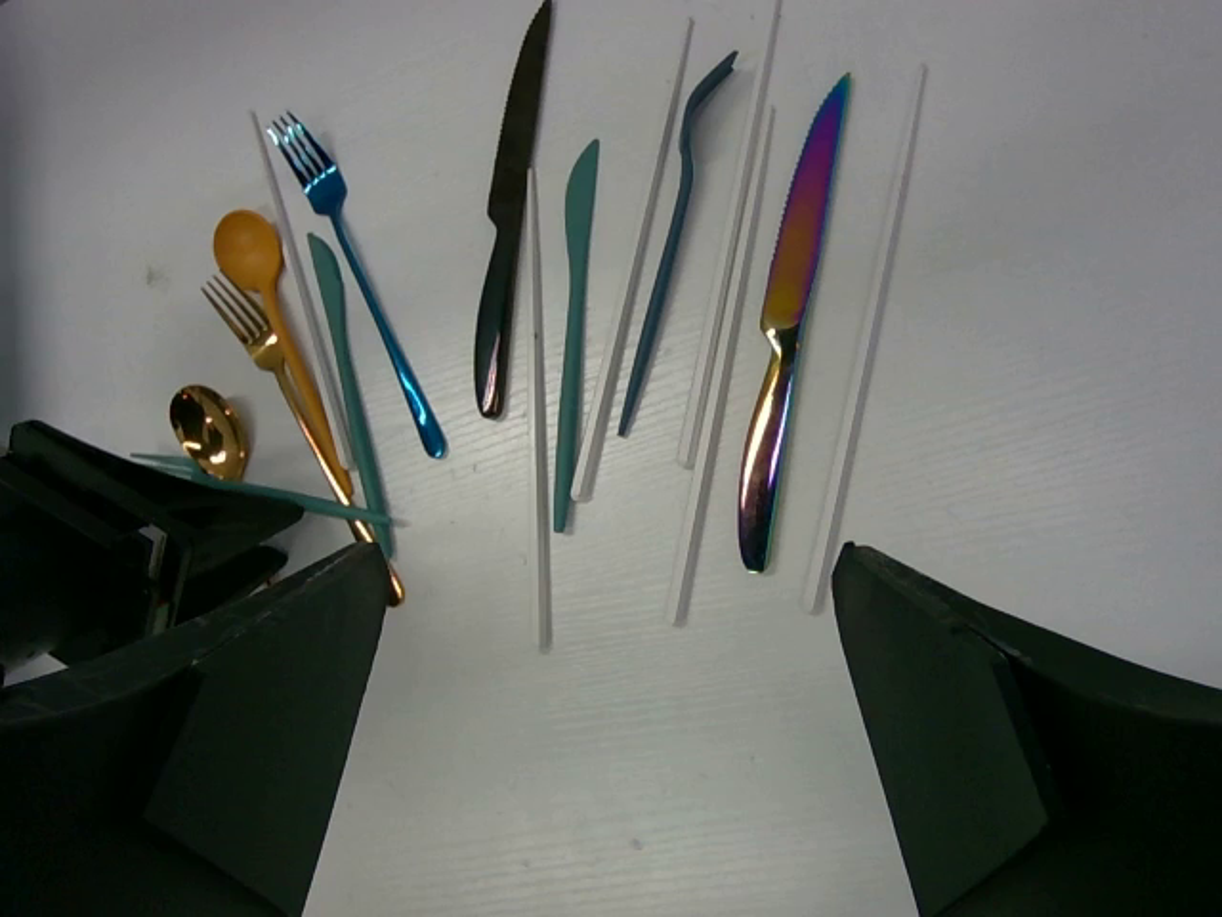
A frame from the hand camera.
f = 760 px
Question: Would moving the iridescent purple knife @ (804, 224) rightward in the camera view bring it horizontally closer to the teal knife @ (583, 180)?
Answer: No.

Question: Which side of the iridescent purple knife @ (804, 224) is the gold fork @ (235, 306) not on, right or left?
Answer: Right.

Question: Compared with the gold spoon @ (210, 430), does the teal knife @ (583, 180) have more room between it and the photo's top edge?
Answer: No.

Question: Which of the gold fork @ (235, 306) or the black knife @ (516, 151) would a right-to-left scan of the image pass over first?
Answer: The black knife.

Question: If the gold spoon @ (210, 430) is struck on the side facing away from the teal knife @ (583, 180), which way does it get knocked from the camera's view, left or right?
Answer: Right.

Question: A hand sweeping in sideways from the left side of the frame would come level with which one first, the gold spoon @ (210, 430) or the black knife @ (516, 151)?
Answer: The gold spoon.

